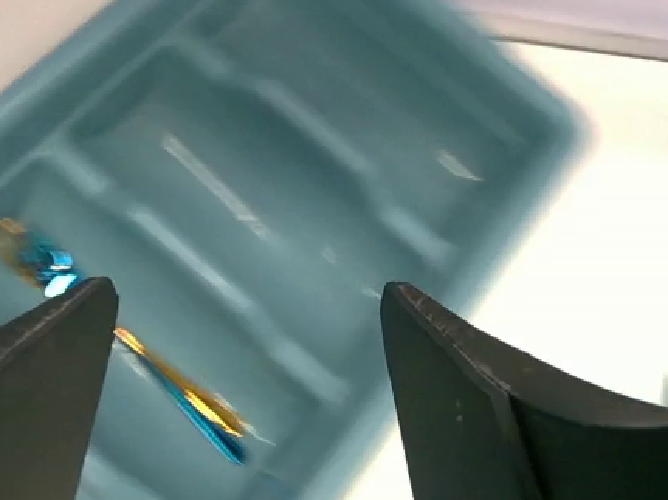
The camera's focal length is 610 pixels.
What is the distance between the camera and the point at (x=591, y=274)?
Answer:
510 mm.
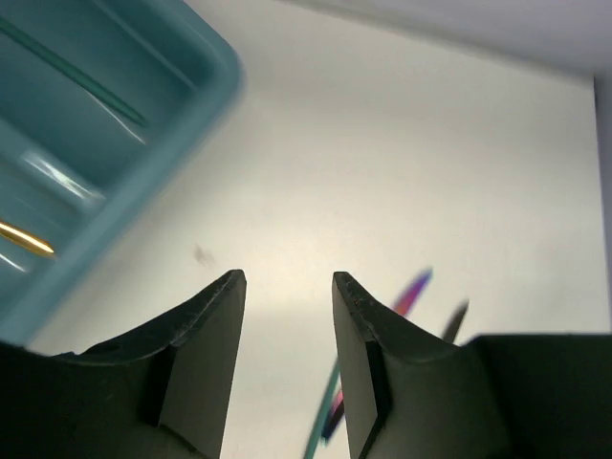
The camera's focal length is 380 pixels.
What is the distance between the camera and the point at (x=314, y=330)?
Answer:
361 mm.
